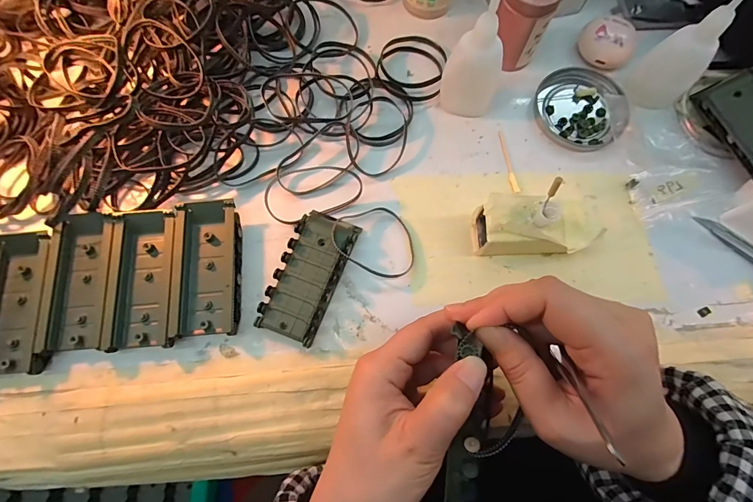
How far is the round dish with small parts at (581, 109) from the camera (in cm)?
32.0
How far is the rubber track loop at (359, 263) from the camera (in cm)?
27.7
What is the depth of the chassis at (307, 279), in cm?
27.0
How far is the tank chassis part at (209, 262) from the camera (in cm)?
26.8
